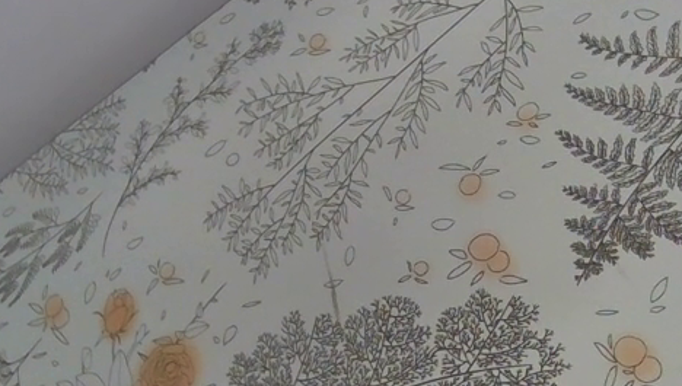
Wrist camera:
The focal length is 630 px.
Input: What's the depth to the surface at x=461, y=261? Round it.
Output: Approximately 22 cm.
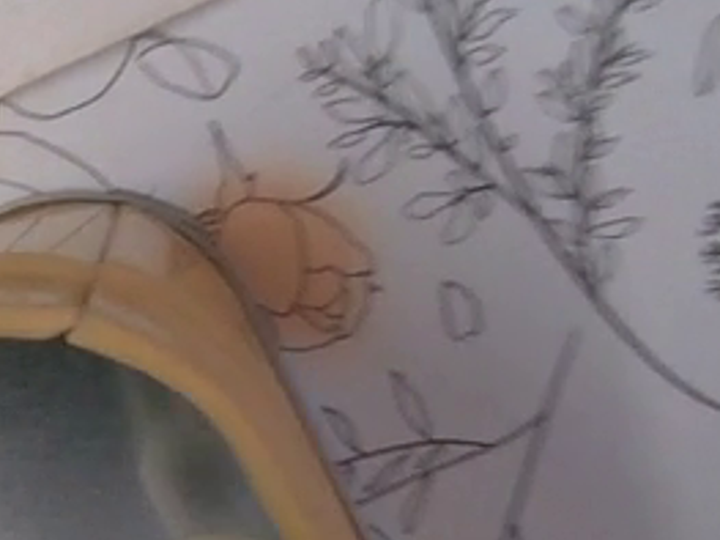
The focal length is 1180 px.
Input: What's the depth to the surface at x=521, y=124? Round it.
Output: Approximately 13 cm.
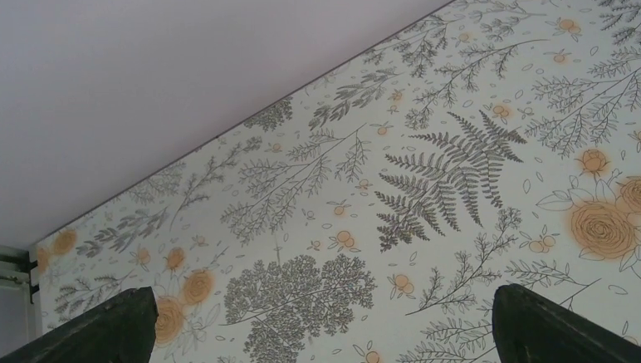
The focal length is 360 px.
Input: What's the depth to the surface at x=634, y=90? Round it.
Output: Approximately 30 cm.
